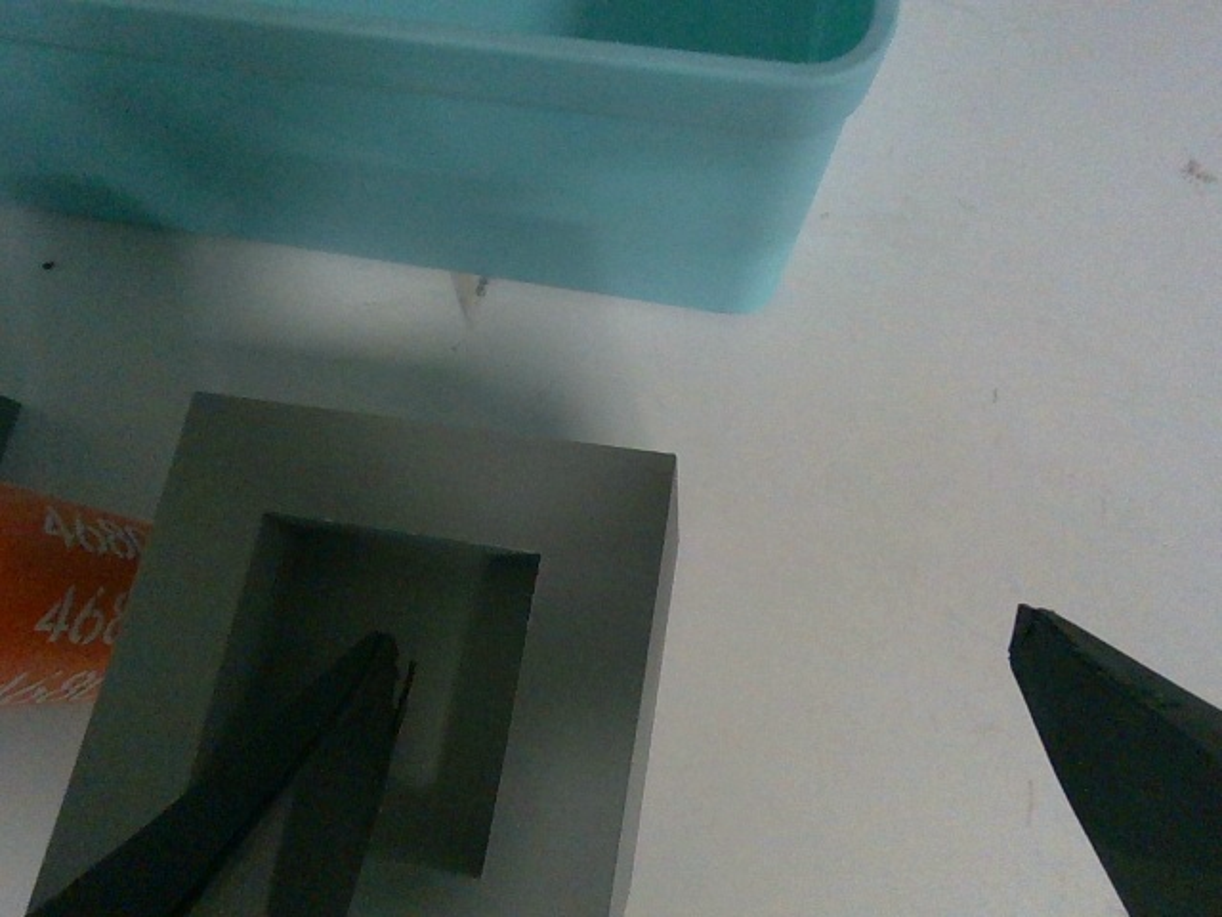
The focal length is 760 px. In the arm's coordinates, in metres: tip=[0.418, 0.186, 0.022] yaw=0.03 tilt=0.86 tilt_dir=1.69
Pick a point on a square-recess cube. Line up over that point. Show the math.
Square-recess cube: pixel (573, 554)
Spot straight below the gripper: (673, 656)
Offset right in the picture: about -0.016 m
Offset up in the picture: about 0.014 m
Picture right, in the arm's axes = (cos(yaw), sin(yaw)) = (cos(0.03), sin(0.03)) = (1.000, 0.030)
Picture up, in the arm's axes = (-sin(yaw), cos(yaw)) = (-0.030, 1.000)
Move = offset right * picture right + offset up * picture up = -0.016 * (1.000, 0.030) + 0.014 * (-0.030, 1.000) = (-0.016, 0.014) m
Target = tip + move = (0.418, 0.186) + (-0.016, 0.014) = (0.402, 0.200) m
Distance to move = sqrt((-0.016)^2 + 0.014^2) = 0.021 m
Already lined up (within 0.02 m)? 0.021 >= 0.02, so no
